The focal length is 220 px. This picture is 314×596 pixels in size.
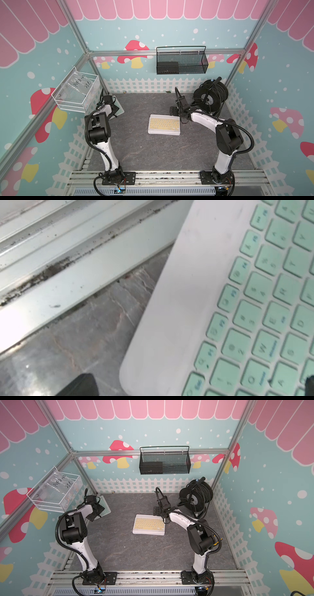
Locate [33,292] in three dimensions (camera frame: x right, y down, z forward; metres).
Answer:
(-0.071, -0.005, 0.144)

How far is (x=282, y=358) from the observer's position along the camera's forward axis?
122 mm

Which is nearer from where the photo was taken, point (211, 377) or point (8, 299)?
point (211, 377)

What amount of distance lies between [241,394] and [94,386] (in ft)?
0.256

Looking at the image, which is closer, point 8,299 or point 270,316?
point 270,316

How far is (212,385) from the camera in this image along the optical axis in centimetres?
12.5

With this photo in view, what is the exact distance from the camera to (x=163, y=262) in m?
0.127

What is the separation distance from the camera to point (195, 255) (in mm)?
121

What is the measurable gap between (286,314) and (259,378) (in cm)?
3.8

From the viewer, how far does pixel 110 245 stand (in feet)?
0.465

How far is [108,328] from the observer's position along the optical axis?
13.0cm

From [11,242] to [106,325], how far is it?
3.43 inches

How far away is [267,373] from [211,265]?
6.7 cm

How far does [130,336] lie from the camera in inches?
5.08

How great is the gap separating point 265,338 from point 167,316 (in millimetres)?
59

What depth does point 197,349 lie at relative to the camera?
125mm

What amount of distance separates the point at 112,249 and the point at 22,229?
2.54 inches

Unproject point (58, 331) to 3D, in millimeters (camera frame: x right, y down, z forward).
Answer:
(-51, 16, 133)

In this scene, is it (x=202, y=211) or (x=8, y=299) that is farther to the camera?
(x=8, y=299)

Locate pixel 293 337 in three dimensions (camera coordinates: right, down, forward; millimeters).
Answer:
(81, 22, 120)

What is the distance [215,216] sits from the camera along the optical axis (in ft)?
0.391
